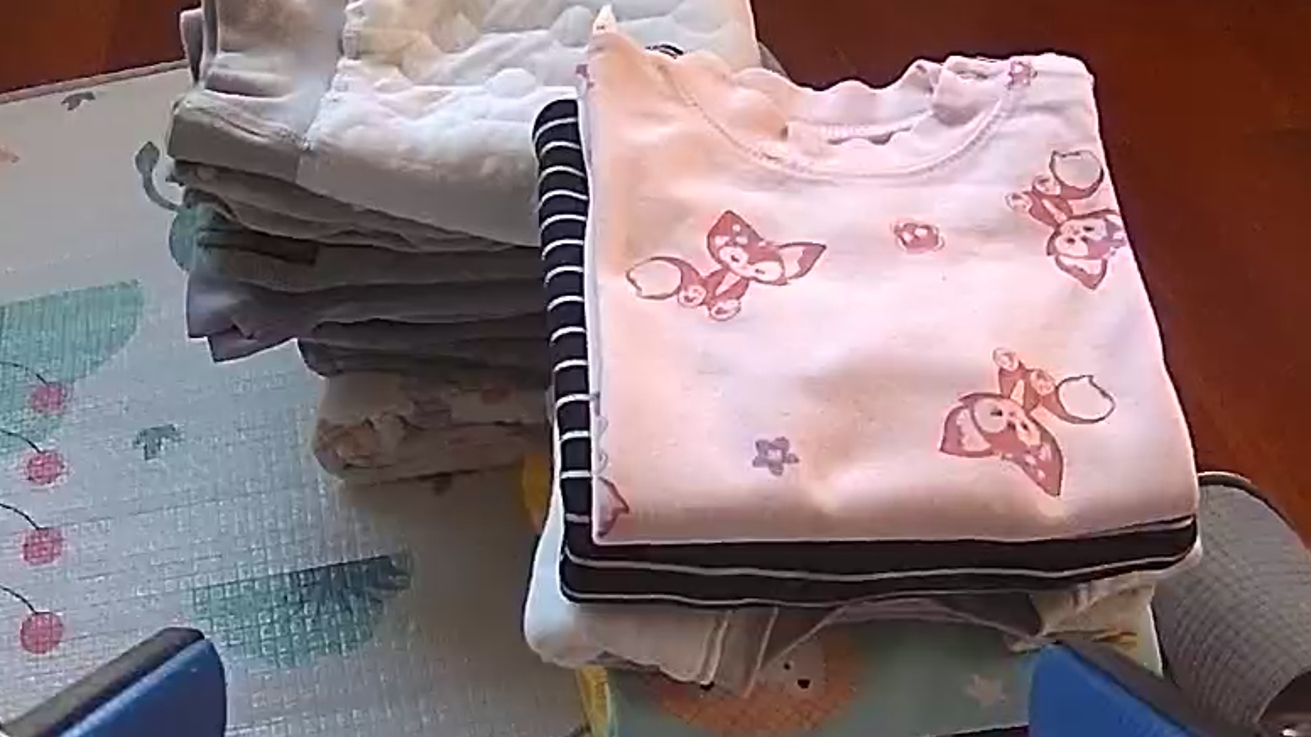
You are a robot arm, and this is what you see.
width (the pink shirt): 176 mm
